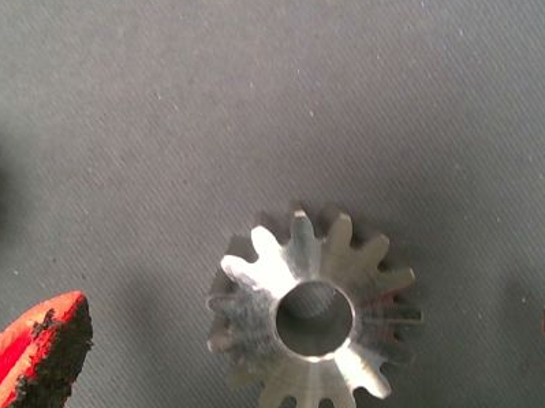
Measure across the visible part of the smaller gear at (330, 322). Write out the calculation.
Real span ≈ 3.7 cm
Edges: (223, 286), (404, 347)
Apparent span = √((404 − 223)² + (347 − 286)²) = 191 px
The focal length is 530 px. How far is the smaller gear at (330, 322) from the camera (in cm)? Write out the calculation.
Depth = focal length × real span ÷ apparent span = 530 × 3.7 ÷ 191 = 10.3 cm
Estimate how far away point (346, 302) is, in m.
0.105
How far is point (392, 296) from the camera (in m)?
0.101
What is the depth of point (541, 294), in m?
0.126
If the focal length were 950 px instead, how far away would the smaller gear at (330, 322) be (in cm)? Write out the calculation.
Depth = focal length × real span ÷ apparent span = 950 × 3.7 ÷ 191 = 18.4 cm
